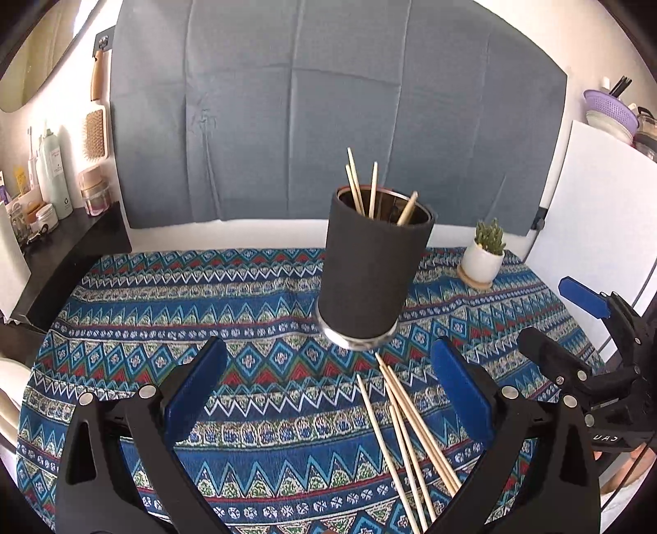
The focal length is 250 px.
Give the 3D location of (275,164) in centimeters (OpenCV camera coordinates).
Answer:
(-10.0, -19.9, 45.2)

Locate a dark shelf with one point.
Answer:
(62, 251)

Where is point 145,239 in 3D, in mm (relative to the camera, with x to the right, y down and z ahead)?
(-432, -68, 487)

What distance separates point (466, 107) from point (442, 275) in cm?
38.4

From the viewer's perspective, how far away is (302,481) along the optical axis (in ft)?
0.542

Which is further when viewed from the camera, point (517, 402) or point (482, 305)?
point (482, 305)

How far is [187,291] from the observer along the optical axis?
337 mm

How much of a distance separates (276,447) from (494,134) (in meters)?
0.730

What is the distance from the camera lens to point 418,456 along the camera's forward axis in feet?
0.616

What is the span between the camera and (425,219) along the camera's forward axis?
253mm

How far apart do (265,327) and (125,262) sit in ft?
1.028

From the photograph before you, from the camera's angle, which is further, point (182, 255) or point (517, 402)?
point (182, 255)

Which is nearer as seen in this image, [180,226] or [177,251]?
[177,251]

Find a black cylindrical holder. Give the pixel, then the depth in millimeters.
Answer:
[372,265], 234 millimeters

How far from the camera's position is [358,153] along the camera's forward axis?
0.461 meters

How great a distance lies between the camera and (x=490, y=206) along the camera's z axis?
59.5cm

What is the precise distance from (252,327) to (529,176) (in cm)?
82.4

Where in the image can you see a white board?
(596,230)

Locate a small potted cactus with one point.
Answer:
(485, 251)

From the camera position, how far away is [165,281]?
34.4cm

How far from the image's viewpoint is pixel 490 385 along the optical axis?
6.9cm
